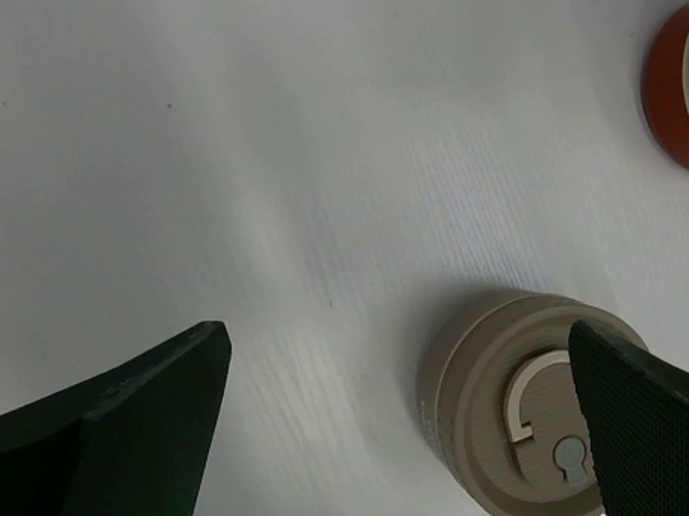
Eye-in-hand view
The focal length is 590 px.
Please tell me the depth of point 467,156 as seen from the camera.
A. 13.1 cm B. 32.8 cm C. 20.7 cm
B.
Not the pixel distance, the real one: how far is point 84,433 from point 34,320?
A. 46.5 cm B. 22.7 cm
B.
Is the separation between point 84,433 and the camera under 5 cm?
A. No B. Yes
A.
